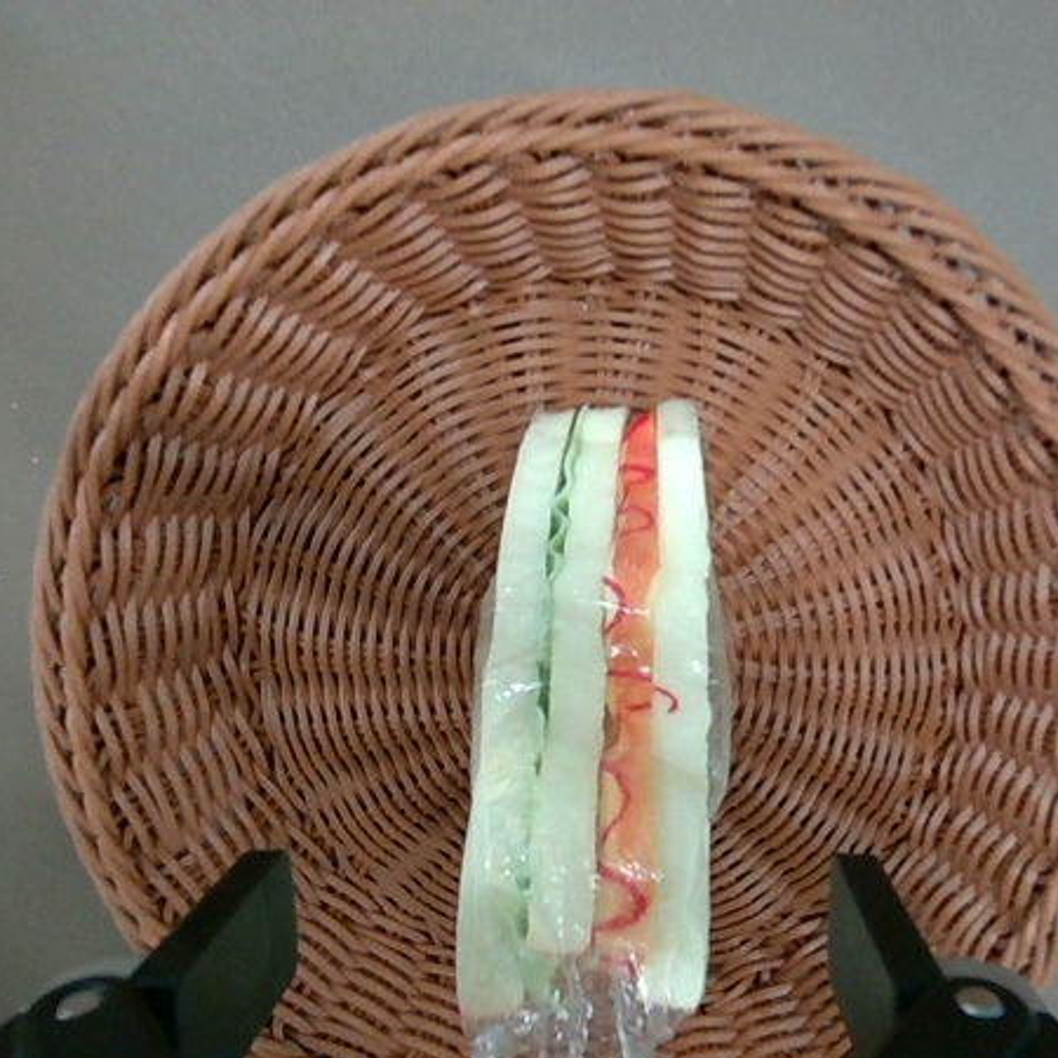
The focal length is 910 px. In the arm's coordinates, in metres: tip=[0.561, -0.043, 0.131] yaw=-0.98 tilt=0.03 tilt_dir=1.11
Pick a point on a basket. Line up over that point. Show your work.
Basket: at (283, 476)
Going straight down, the gripper lands at: (574, 839)
Gap right in the image ≈ -0.094 m
Gap up in the image ≈ 0.069 m
Image right, in the arm's axes = (cos(yaw), sin(yaw)) = (cos(-0.98), sin(-0.98)) = (0.557, -0.830)
Image up, in the arm's axes = (-sin(yaw), cos(yaw)) = (0.830, 0.557)
Move = gap right × image right + gap up × image up = -0.094 × (0.557, -0.830) + 0.069 × (0.830, 0.557) = (0.005, 0.116) m
Target = tip + move = (0.561, -0.043) + (0.005, 0.116) = (0.566, 0.073) m
Distance to move = √(0.005² + 0.116²) = 0.116 m
Lined up before moving (within 0.02 m)? 0.116 ≥ 0.02, so no
